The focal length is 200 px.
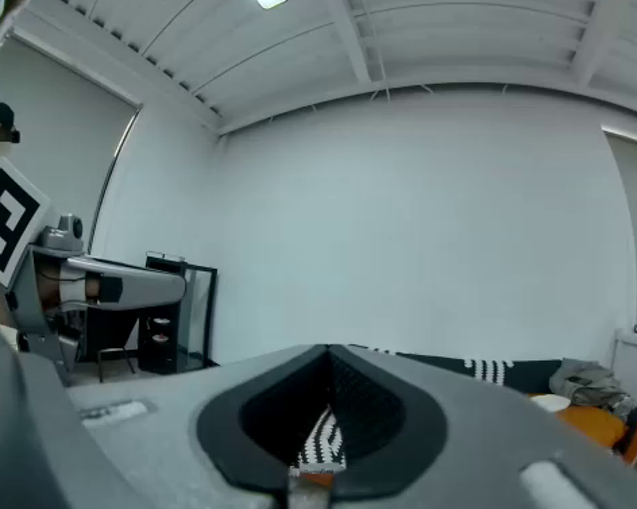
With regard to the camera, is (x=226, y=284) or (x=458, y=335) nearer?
(x=458, y=335)

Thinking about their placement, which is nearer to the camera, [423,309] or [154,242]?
[423,309]

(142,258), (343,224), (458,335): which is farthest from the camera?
(142,258)

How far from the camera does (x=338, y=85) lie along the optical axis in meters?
1.571

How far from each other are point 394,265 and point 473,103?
1.505 m

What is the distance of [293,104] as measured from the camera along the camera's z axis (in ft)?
5.614

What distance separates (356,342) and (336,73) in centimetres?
222.3

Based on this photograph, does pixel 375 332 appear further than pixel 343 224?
No

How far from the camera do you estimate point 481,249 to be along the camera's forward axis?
1041mm

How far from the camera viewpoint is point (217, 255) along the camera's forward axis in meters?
1.975

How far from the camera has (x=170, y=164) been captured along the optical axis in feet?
5.881

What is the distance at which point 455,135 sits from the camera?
1.191m

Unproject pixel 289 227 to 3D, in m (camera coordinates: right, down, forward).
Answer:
(-0.240, -0.220, 1.653)

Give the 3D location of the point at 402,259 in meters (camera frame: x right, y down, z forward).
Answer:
(0.539, 0.038, 1.241)

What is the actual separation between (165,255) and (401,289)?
6.634 ft

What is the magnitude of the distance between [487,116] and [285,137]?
184.5cm

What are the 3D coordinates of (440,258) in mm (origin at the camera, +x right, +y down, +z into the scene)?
(755, 32, 1141)

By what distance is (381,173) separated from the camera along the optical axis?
4.587 feet

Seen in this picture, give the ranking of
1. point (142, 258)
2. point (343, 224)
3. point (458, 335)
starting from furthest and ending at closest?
point (142, 258), point (343, 224), point (458, 335)

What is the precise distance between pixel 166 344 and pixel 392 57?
3.207 meters

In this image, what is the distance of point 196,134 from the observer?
1999 millimetres

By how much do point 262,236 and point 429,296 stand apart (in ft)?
4.550

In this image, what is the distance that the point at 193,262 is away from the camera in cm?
213.8
